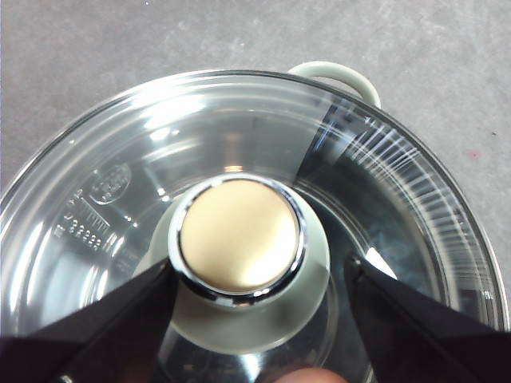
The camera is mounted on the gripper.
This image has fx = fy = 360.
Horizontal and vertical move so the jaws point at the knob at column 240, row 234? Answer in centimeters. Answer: 0.7 cm to the left, 1.5 cm up
